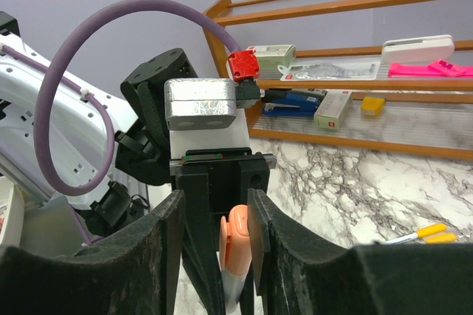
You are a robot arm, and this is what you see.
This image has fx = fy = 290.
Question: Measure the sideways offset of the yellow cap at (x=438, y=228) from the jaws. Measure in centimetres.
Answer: right 31.9 centimetres

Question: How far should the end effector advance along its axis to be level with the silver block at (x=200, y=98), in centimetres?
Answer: 4.9 centimetres

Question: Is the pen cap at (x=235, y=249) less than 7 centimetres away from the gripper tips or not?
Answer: yes

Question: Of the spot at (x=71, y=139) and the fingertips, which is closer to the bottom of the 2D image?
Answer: the fingertips

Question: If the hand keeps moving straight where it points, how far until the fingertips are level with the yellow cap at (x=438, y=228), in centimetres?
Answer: 10.5 centimetres

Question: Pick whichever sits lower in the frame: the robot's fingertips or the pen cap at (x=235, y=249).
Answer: the pen cap at (x=235, y=249)

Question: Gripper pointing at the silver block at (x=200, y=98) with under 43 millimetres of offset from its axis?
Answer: yes

